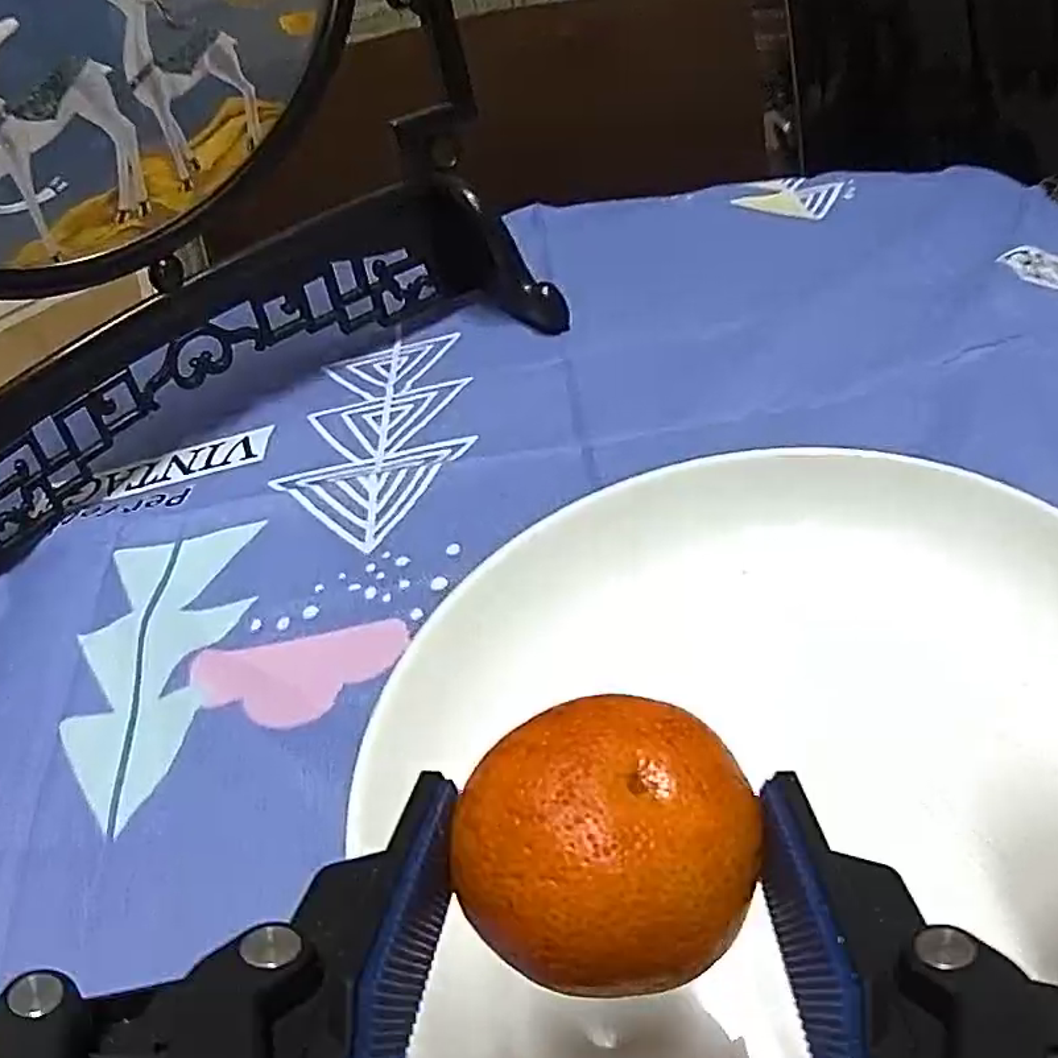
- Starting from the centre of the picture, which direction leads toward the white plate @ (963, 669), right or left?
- right
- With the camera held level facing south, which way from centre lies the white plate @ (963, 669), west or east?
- west
